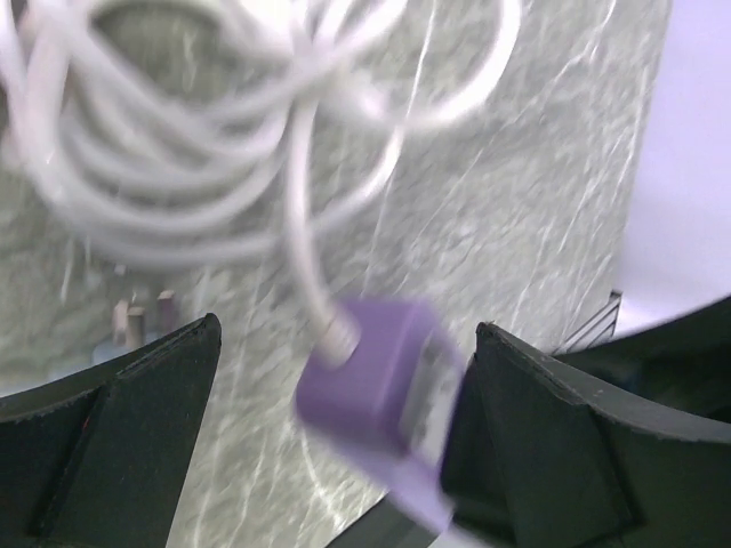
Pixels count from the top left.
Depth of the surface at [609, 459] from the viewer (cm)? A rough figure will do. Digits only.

7

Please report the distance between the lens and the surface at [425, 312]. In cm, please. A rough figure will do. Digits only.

14

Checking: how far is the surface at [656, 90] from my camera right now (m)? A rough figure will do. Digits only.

0.52

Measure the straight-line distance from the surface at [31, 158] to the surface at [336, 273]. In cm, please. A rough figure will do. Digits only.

15

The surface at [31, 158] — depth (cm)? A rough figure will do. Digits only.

15

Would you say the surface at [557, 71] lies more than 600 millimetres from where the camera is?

no

